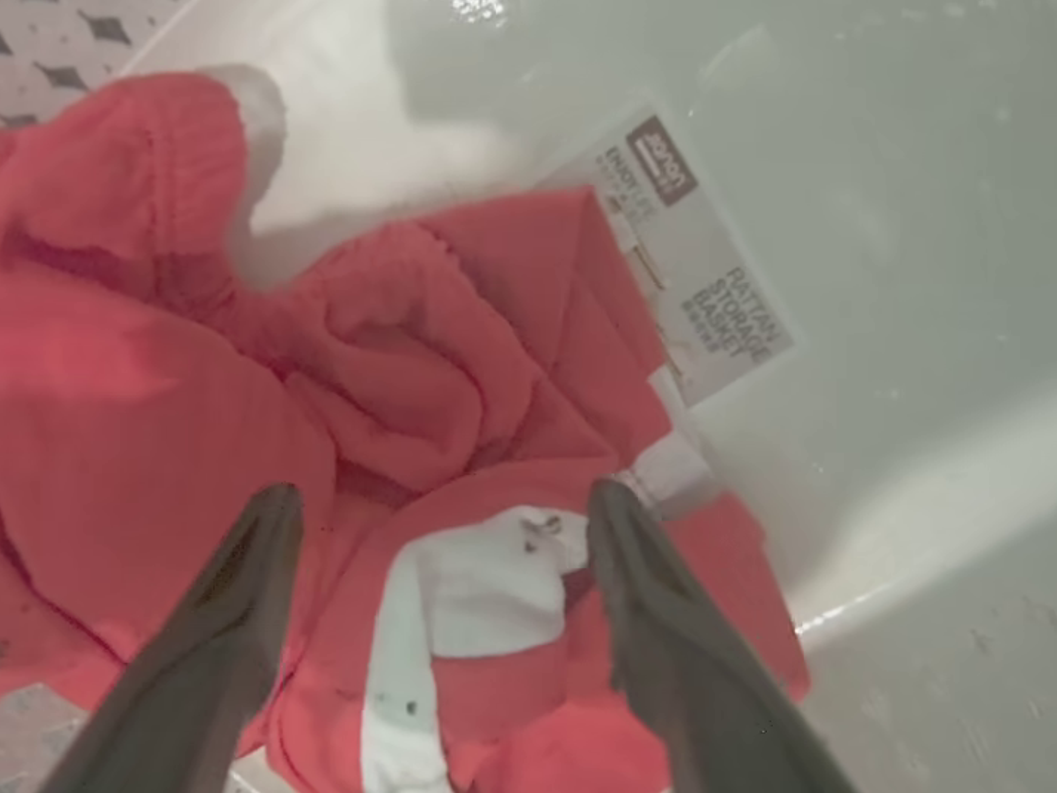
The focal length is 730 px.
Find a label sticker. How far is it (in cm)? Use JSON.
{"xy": [718, 321], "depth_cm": 16.4}
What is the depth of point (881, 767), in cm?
15.8
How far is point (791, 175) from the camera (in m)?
0.153
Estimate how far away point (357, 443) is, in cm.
15.2
